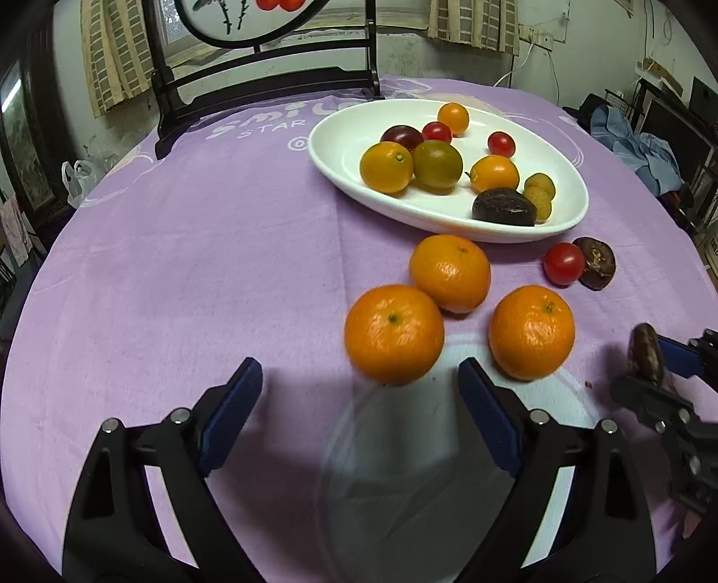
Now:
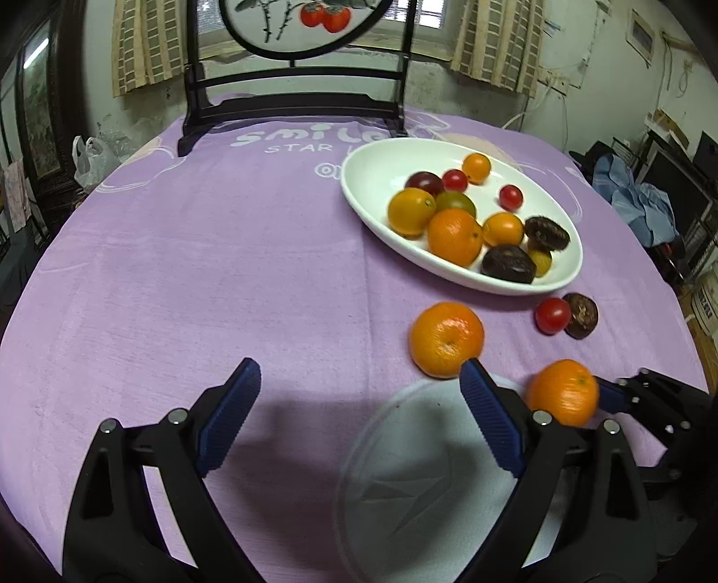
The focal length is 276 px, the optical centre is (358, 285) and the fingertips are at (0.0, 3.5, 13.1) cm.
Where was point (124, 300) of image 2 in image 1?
[104, 302]
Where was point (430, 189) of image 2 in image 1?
[406, 141]
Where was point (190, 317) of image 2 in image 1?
[161, 309]
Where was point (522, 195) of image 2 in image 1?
[513, 142]
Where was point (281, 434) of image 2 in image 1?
[266, 426]
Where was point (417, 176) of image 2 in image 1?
[391, 131]
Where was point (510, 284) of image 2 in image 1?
[507, 228]
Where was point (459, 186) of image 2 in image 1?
[442, 138]
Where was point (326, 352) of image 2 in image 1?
[298, 328]
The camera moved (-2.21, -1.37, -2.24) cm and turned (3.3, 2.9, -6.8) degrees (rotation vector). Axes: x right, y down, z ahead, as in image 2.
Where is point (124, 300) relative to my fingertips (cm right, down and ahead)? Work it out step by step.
Same point in image 1: (104, 302)
Lens distortion: too large to triangulate
Estimated depth ≈ 15.8 cm
Right of the camera ≈ -18.3 cm
Down from the camera ≈ 1.2 cm
Offset = (right, down, depth) - fingertips = (-18.3, 1.2, 15.8) - (0.0, 3.5, 13.1) = (-18.3, -2.3, 2.7) cm
Between the fingers? no
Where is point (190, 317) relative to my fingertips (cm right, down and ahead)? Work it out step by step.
Same point in image 1: (161, 309)
Lens distortion: too large to triangulate
Estimated depth ≈ 16.1 cm
Right of the camera ≈ -11.4 cm
Down from the camera ≈ 2.2 cm
Offset = (right, down, depth) - fingertips = (-11.4, 2.2, 16.1) - (0.0, 3.5, 13.1) = (-11.4, -1.3, 3.0) cm
Between the fingers? no
